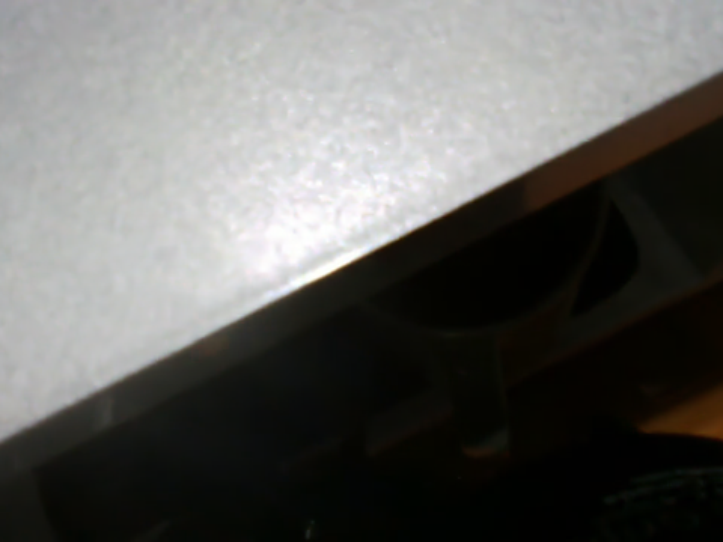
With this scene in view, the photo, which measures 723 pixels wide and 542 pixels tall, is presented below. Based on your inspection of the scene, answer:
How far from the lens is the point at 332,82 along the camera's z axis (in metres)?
0.076

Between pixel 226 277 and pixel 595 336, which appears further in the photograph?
pixel 595 336

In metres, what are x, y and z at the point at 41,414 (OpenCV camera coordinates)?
(-0.033, 0.015, 0.071)

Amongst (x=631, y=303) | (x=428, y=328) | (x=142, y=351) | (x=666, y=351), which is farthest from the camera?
(x=666, y=351)

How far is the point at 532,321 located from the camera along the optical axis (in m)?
0.187

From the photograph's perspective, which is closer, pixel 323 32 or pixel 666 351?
pixel 323 32

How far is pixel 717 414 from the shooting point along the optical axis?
0.306m

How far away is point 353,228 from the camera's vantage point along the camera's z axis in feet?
0.233

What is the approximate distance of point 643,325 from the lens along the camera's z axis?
0.322m

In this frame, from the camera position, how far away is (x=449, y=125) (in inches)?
2.85

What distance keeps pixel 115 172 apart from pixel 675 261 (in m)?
0.247

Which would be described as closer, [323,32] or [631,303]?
[323,32]

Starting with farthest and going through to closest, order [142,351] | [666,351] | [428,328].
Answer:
[666,351] → [428,328] → [142,351]

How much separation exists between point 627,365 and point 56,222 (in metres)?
0.293

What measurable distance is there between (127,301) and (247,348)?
0.015 metres

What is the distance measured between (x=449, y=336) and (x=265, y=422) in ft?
0.433

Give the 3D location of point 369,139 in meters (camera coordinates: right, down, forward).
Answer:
(0.001, -0.014, 0.073)

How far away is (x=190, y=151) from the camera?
76 mm

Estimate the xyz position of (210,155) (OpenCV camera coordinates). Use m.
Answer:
(-0.017, -0.013, 0.076)

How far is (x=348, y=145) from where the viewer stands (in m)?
0.074

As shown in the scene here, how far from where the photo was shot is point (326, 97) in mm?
76
